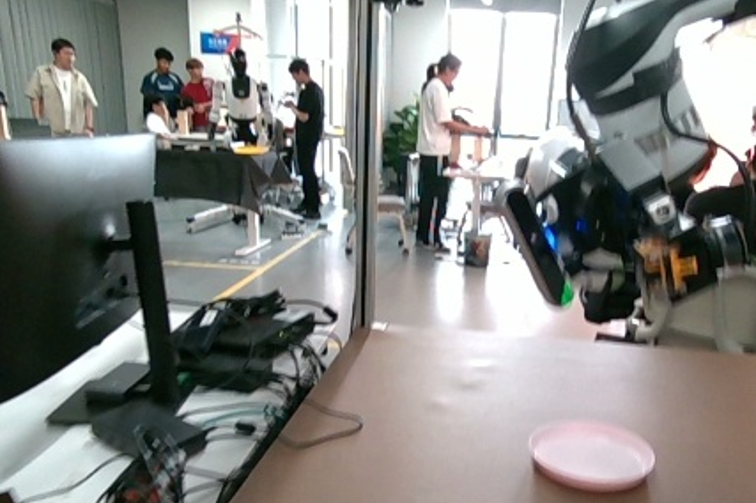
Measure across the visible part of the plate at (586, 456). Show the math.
True size ≈ 18.7 cm
Opposite edges: (532, 456), (654, 456)
Apparent size = 654 - 532 = 122 px
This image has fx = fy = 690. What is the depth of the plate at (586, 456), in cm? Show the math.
Depth = focal length · true size / apparent size = 690 · 18.7 / 122 = 105.8 cm
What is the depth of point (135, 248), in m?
1.03
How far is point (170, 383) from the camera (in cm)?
107.7
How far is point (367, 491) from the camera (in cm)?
90.6
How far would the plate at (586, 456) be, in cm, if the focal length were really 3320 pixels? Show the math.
Depth = focal length · true size / apparent size = 3320 · 18.7 / 122 = 508.9 cm
